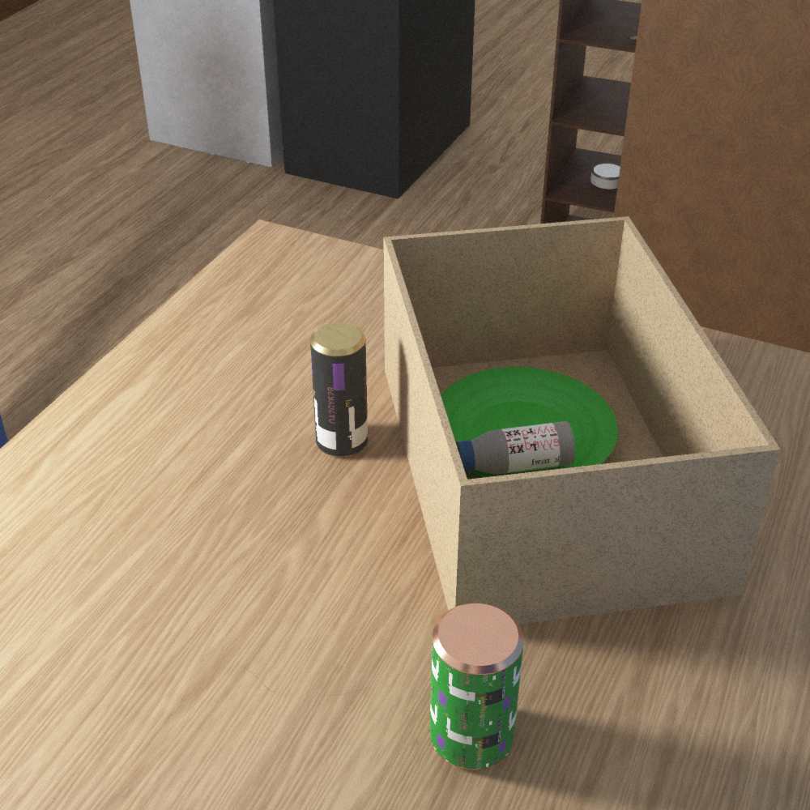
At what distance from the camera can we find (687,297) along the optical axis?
255.4cm

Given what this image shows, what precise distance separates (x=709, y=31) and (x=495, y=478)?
1599 mm

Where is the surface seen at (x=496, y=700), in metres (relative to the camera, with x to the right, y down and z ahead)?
(0.066, 0.213, 0.836)

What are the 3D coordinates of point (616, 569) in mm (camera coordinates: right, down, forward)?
(179, 139, 980)

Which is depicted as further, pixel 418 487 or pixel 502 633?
pixel 418 487

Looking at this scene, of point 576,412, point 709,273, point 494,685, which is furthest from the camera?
point 709,273

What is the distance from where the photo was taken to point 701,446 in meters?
1.069

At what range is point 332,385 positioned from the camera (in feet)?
3.649

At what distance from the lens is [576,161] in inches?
121.13

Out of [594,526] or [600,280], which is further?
[600,280]

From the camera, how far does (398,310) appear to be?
1132mm

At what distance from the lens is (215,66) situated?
132.66 inches

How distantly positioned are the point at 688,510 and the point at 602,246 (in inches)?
14.82

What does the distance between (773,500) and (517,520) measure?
0.337 m

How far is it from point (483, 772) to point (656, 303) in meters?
0.497

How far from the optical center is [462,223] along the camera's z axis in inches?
127.62

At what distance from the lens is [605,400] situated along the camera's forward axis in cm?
124.3
